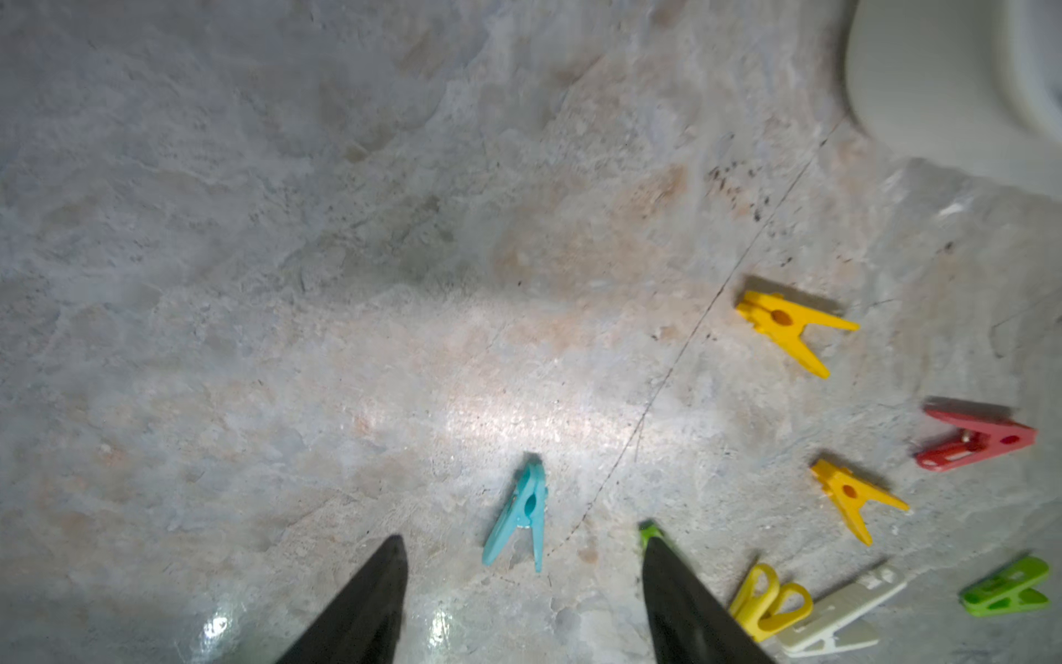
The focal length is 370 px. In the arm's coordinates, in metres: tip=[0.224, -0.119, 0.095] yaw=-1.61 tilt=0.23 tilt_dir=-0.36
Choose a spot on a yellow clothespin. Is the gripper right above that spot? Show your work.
Yellow clothespin: at (780, 319)
Spot straight below the gripper: (510, 400)
Error right in the picture ≈ 0.127 m
Error up in the picture ≈ 0.038 m
Picture right, in the arm's axes = (cos(yaw), sin(yaw)) = (cos(-1.61), sin(-1.61)) = (-0.039, -0.999)
Picture up, in the arm's axes = (-sin(yaw), cos(yaw)) = (0.999, -0.039)
Move = error right * picture right + error up * picture up = 0.127 * (-0.039, -0.999) + 0.038 * (0.999, -0.039) = (0.033, -0.128) m
New position = tip + move = (0.224, -0.119) + (0.033, -0.128) = (0.257, -0.247) m
Distance to move = sqrt(0.033^2 + (-0.128)^2) = 0.132 m
Lined up (within 0.02 m)? 0.132 >= 0.02, so no
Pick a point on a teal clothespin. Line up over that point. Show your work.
Teal clothespin: at (525, 510)
Spot straight below the gripper: (510, 400)
Error right in the picture ≈ 0.007 m
Error up in the picture ≈ -0.053 m
Picture right, in the arm's axes = (cos(yaw), sin(yaw)) = (cos(-1.61), sin(-1.61)) = (-0.039, -0.999)
Picture up, in the arm's axes = (-sin(yaw), cos(yaw)) = (0.999, -0.039)
Move = error right * picture right + error up * picture up = 0.007 * (-0.039, -0.999) + (-0.053) * (0.999, -0.039) = (-0.053, -0.005) m
New position = tip + move = (0.224, -0.119) + (-0.053, -0.005) = (0.171, -0.124) m
Distance to move = sqrt((-0.053)^2 + (-0.005)^2) = 0.053 m
Lined up before the move (within 0.02 m)? 0.053 >= 0.02, so no
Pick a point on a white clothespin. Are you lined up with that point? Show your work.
White clothespin: at (831, 630)
Spot straight below the gripper: (510, 400)
Error right in the picture ≈ 0.185 m
Error up in the picture ≈ -0.135 m
Picture right, in the arm's axes = (cos(yaw), sin(yaw)) = (cos(-1.61), sin(-1.61)) = (-0.039, -0.999)
Picture up, in the arm's axes = (-sin(yaw), cos(yaw)) = (0.999, -0.039)
Move = error right * picture right + error up * picture up = 0.185 * (-0.039, -0.999) + (-0.135) * (0.999, -0.039) = (-0.142, -0.180) m
New position = tip + move = (0.224, -0.119) + (-0.142, -0.180) = (0.082, -0.299) m
Distance to move = sqrt((-0.142)^2 + (-0.180)^2) = 0.229 m
Lined up (within 0.02 m)? 0.229 >= 0.02, so no
